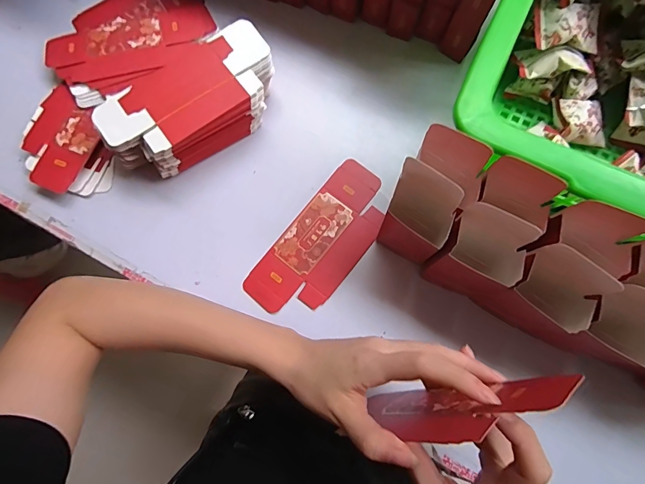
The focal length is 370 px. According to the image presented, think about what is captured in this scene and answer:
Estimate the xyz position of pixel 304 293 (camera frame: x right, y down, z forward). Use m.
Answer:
(-0.018, 0.052, 0.369)

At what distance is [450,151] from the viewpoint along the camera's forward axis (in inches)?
10.59

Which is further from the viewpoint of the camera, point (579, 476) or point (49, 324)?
point (579, 476)

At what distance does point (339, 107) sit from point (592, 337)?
12.97 inches

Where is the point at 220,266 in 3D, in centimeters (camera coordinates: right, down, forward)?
(-10.6, 2.6, 38.2)

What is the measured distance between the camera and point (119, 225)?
1.302ft

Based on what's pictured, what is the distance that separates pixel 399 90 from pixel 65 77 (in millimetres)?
376

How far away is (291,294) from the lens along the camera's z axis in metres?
0.369

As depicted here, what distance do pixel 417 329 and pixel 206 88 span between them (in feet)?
1.037

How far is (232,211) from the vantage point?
394 mm

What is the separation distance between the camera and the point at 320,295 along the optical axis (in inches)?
14.47

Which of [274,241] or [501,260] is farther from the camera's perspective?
[274,241]

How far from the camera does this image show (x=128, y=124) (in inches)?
13.69

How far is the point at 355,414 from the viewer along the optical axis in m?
0.234

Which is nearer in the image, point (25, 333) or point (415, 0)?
point (25, 333)

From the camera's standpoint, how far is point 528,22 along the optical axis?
37.3cm

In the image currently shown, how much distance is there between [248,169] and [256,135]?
0.134ft

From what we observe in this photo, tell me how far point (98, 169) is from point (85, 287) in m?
0.154

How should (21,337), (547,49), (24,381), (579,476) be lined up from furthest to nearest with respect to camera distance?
(579,476)
(547,49)
(21,337)
(24,381)

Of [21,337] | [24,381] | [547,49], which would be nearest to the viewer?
[24,381]

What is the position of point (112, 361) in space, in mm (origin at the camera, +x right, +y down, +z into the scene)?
(-395, 224, 691)

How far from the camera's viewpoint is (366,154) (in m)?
0.400

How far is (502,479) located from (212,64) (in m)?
0.416
